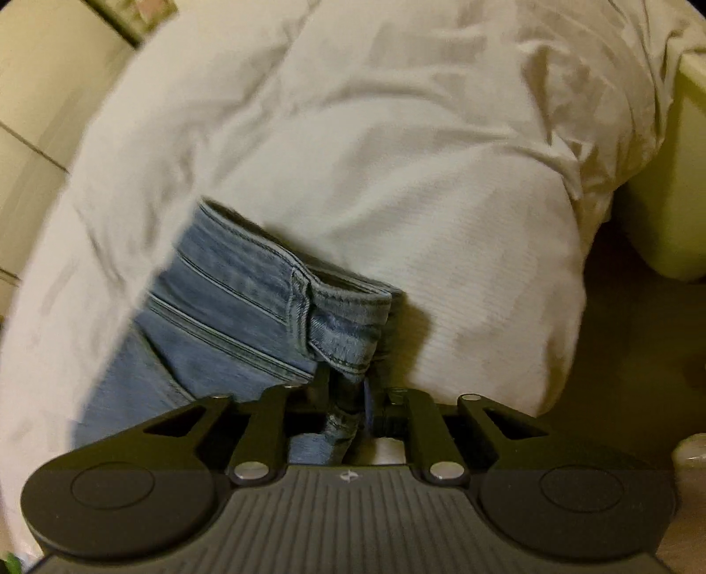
1. Taking 9 centimetres as the threshold, is point column 435, row 214 beyond it from the camera?
(A) No (B) Yes
B
2. Taking 30 centimetres as the threshold, is point column 522, row 298 beyond it from the camera?
(A) Yes (B) No
B
3. Taking 15 centimetres as the threshold, is point column 226, row 114 beyond it from the camera?
(A) Yes (B) No
A
4. Taking 88 centimetres as the threshold, is point column 103, row 262 beyond it from the camera?
(A) Yes (B) No
B
5. Taking 57 centimetres as the threshold, is point column 162, row 197 beyond it from the camera?
(A) No (B) Yes
A
6. Taking 10 centimetres as the threshold, is point column 469, row 284 beyond it from the camera?
(A) Yes (B) No
A
7. Say the depth of point column 404, row 68.
(A) 11.3 centimetres (B) 18.9 centimetres
B
